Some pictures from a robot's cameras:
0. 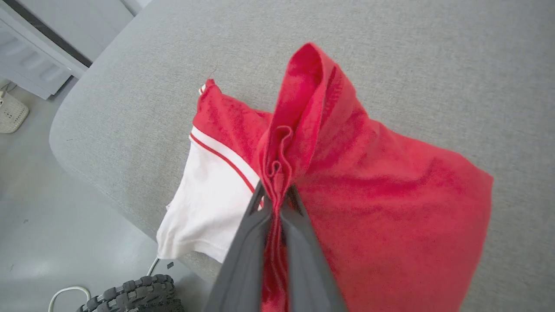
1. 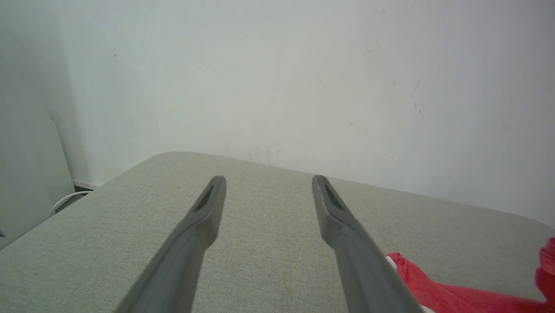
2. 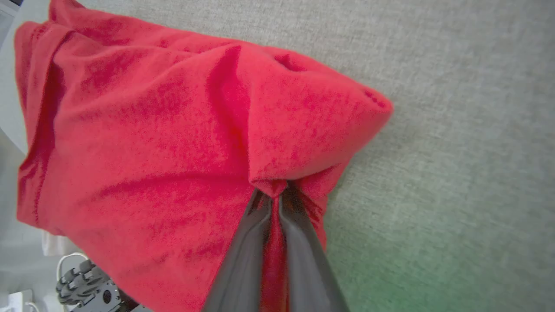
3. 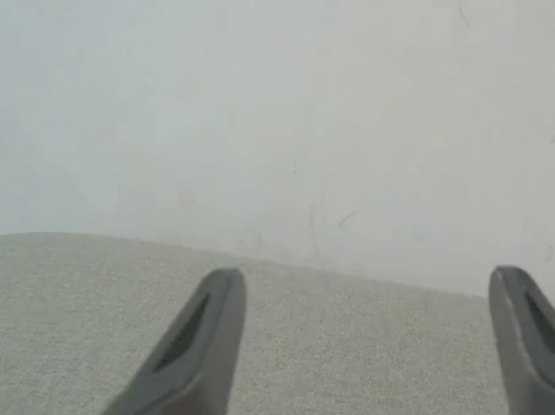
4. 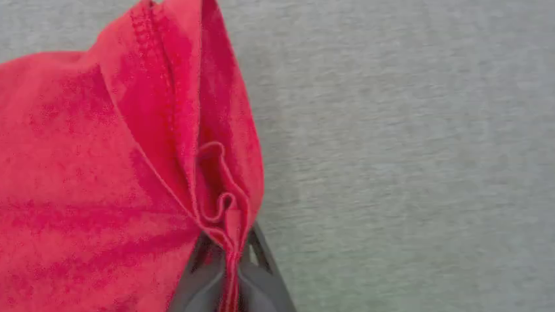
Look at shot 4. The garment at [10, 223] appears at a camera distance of 4.0 inches.
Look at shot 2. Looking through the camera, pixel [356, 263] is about 3.8 inches away.
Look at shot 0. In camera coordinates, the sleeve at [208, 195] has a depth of 8.4 inches.
